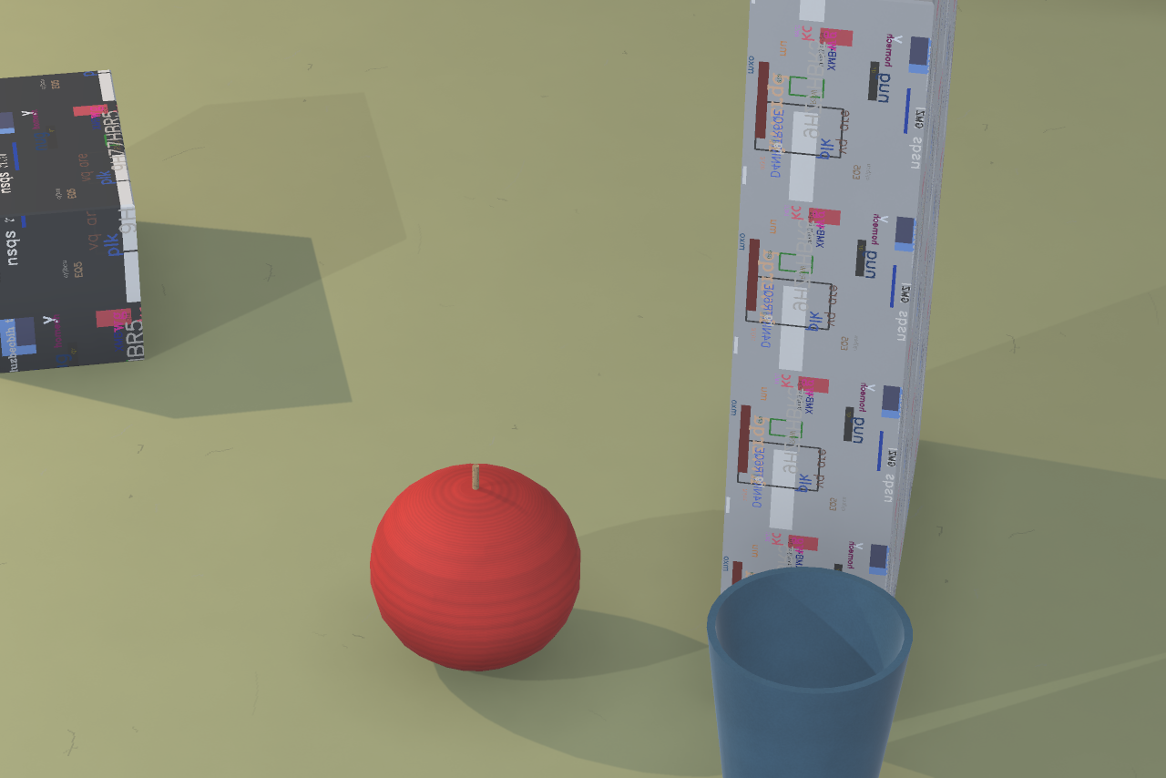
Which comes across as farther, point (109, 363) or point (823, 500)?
point (109, 363)

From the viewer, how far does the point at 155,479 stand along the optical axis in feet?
4.788

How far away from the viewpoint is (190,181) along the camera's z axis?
1.658m

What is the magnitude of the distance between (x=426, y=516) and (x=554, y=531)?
4.8 centimetres

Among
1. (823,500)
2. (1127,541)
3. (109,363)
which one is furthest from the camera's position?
(109,363)

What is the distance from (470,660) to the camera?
1331 millimetres

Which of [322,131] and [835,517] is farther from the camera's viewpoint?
[322,131]

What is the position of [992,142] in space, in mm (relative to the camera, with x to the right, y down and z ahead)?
(197, -118, 1701)

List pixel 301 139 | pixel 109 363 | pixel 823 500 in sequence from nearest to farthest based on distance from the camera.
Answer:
pixel 823 500
pixel 109 363
pixel 301 139

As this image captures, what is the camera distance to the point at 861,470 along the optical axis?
1271 millimetres

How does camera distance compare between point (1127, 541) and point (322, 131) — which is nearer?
point (1127, 541)

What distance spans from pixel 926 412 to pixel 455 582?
28.4cm

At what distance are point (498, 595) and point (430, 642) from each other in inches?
1.36

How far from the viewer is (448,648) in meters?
1.326

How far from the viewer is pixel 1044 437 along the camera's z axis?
4.908 feet

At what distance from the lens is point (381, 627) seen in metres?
1.380

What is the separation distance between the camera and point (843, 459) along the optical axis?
49.99 inches

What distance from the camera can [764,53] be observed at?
46.61 inches

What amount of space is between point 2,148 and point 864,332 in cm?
45.9

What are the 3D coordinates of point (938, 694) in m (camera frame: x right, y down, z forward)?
(0.136, 0.117, 1.352)

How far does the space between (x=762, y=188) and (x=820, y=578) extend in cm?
15.0

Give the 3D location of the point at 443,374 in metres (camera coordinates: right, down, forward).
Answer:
(-0.060, -0.006, 1.527)

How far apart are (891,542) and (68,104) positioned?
1.517 feet
